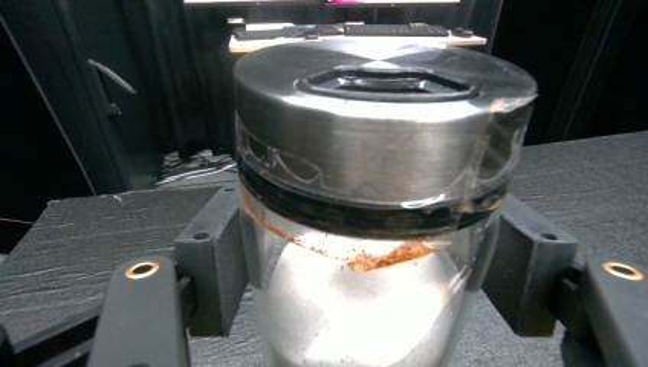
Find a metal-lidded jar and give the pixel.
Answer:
[375, 190]

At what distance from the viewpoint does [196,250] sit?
7.2 cm

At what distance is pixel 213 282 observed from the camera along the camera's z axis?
7.5 centimetres

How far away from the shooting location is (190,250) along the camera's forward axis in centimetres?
7.3

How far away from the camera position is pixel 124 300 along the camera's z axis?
2.39 inches
